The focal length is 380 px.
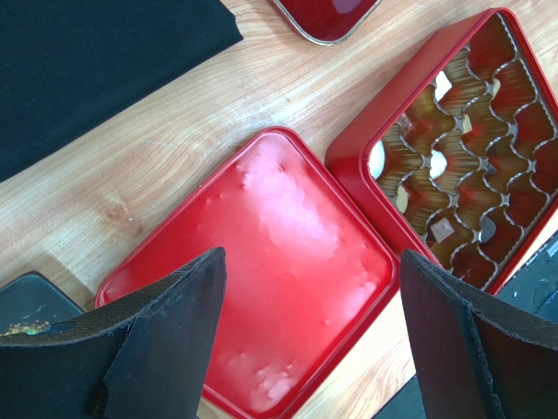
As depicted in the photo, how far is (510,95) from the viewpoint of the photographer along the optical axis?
1.048ft

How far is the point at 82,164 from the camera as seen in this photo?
24.9cm

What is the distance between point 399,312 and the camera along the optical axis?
13.75 inches

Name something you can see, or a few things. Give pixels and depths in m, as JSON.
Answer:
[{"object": "red lid", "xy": [286, 227], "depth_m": 0.299}]

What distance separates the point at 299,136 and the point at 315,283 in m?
0.121

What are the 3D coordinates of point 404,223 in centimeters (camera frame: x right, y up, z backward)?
(9.3, -1.1, -27.2)

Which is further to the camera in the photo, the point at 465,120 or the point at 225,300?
the point at 465,120

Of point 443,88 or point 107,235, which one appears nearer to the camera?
point 107,235

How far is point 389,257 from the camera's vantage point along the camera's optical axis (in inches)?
13.15

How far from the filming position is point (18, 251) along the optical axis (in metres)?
0.244

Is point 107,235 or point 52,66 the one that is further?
point 107,235

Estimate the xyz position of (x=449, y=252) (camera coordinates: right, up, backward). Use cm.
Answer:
(14.5, -3.7, -30.8)

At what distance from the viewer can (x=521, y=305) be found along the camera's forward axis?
40.6 cm

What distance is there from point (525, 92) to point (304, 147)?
0.206 meters

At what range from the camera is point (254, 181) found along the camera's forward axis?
28.6 centimetres

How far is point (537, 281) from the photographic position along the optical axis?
410mm

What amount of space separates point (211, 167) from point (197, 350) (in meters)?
0.177

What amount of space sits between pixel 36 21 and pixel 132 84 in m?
0.058
